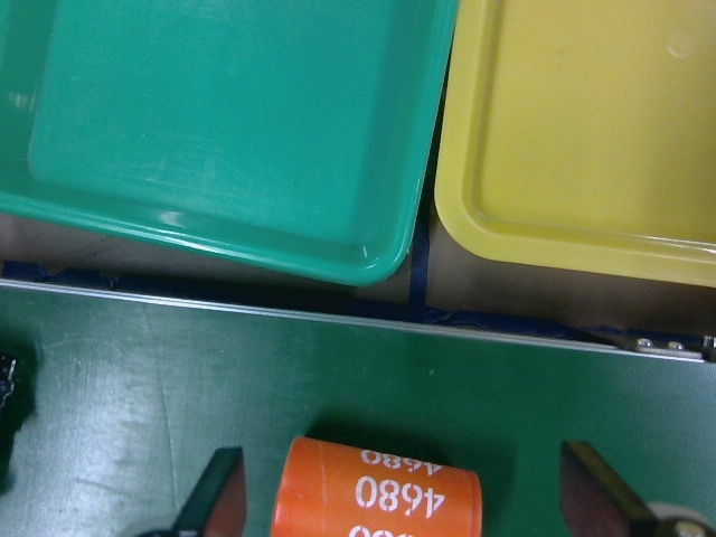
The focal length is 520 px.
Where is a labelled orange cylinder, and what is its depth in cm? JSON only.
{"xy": [339, 491], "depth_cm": 20.5}
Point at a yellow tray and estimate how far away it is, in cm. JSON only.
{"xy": [577, 165], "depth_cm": 29.7}
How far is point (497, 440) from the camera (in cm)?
23.8
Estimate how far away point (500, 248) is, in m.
0.272
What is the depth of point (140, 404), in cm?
24.4
